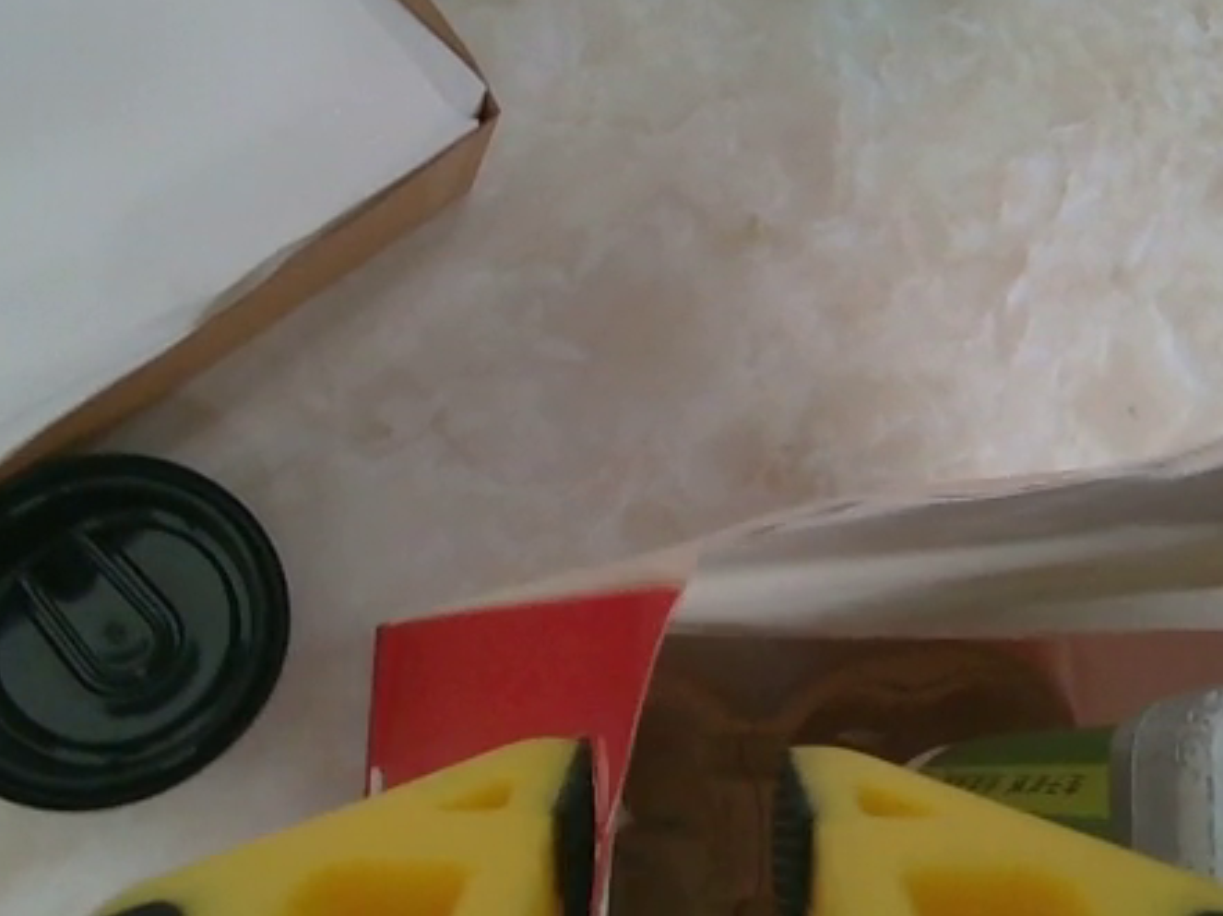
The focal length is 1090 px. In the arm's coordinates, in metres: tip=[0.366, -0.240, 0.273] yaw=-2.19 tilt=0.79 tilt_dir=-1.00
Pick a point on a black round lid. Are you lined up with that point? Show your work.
Black round lid: pixel (98, 612)
Spot straight below the gripper: (387, 719)
Offset right in the image ≈ -0.079 m
Offset up in the image ≈ 0.028 m
Image right, in the arm's axes = (cos(yaw), sin(yaw)) = (cos(-2.19), sin(-2.19)) = (-0.580, -0.814)
Image up, in the arm's axes = (-sin(yaw), cos(yaw)) = (0.814, -0.580)
Move = offset right × image right + offset up × image up = -0.079 × (-0.580, -0.814) + 0.028 × (0.814, -0.580) = (0.069, 0.048) m
New position = tip + move = (0.366, -0.240) + (0.069, 0.048) = (0.435, -0.192) m
Length of the move = √(0.069² + 0.048²) = 0.084 m
Lined up (within 0.02 m)? 0.084 ≥ 0.02, so no
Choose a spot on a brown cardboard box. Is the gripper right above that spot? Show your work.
Brown cardboard box: pixel (441, 181)
Spot straight below the gripper: (387, 719)
Offset right in the image ≈ 0.002 m
Offset up in the image ≈ 0.161 m
Image right, in the arm's axes = (cos(yaw), sin(yaw)) = (cos(-2.19), sin(-2.19)) = (-0.580, -0.814)
Image up, in the arm's axes = (-sin(yaw), cos(yaw)) = (0.814, -0.580)
Move = offset right × image right + offset up × image up = 0.002 × (-0.580, -0.814) + 0.161 × (0.814, -0.580) = (0.130, -0.095) m
New position = tip + move = (0.366, -0.240) + (0.130, -0.095) = (0.496, -0.335) m
Length of the move = √(0.130² + (-0.095)²) = 0.161 m
Lined up (within 0.02 m)? 0.161 ≥ 0.02, so no
